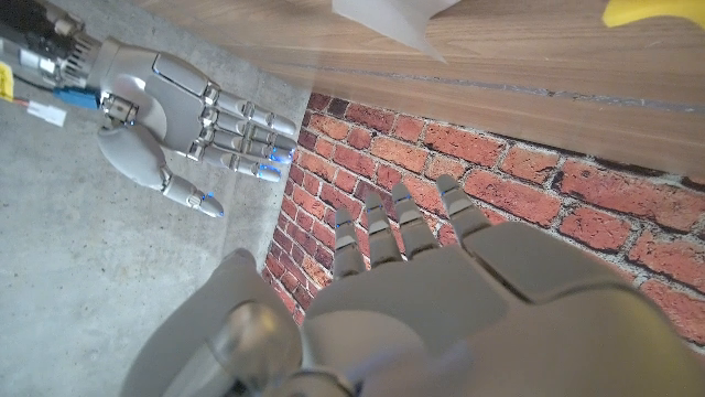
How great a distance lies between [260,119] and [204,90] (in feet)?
0.213

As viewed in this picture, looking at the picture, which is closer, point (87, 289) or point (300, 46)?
point (300, 46)

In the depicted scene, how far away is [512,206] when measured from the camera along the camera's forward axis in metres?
0.517

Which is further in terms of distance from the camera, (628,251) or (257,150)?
(628,251)

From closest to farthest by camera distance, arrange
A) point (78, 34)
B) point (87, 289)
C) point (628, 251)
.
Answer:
point (78, 34)
point (628, 251)
point (87, 289)

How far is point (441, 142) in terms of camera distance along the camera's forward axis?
0.618m

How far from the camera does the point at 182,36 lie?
0.692 metres

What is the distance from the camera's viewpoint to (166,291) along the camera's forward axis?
0.913 m

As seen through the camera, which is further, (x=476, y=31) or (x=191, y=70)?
(x=191, y=70)

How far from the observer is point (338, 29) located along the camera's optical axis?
32.5 cm

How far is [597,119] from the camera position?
0.988 feet

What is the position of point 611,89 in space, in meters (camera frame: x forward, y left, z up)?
(0.233, -0.251, 0.100)

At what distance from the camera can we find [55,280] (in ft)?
2.222

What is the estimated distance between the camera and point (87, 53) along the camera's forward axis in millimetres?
215

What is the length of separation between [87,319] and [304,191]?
0.766 metres

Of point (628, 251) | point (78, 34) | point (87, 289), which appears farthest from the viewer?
point (87, 289)

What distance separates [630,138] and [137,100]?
1.918 ft

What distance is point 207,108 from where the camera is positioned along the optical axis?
273 millimetres

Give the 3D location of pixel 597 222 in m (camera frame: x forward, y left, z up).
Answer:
(0.437, -0.446, -0.028)

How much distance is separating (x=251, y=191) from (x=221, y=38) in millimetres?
528

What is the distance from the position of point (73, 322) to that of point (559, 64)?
1.224 metres

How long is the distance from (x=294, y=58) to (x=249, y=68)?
373 millimetres

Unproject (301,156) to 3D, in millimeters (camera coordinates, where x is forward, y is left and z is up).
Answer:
(972, 182, 179)
